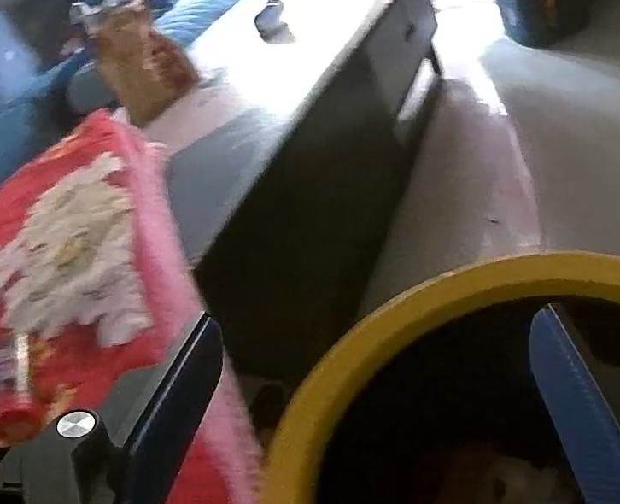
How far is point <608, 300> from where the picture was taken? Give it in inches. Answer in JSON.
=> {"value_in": 10.6}
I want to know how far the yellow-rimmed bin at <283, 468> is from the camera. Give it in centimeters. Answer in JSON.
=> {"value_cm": 27.2}
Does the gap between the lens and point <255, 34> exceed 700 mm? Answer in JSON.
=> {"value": true}
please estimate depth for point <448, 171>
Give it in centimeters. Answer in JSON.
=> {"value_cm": 125.7}
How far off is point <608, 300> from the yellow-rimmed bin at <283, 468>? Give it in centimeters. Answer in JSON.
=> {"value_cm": 20.7}
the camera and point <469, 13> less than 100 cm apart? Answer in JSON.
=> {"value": false}
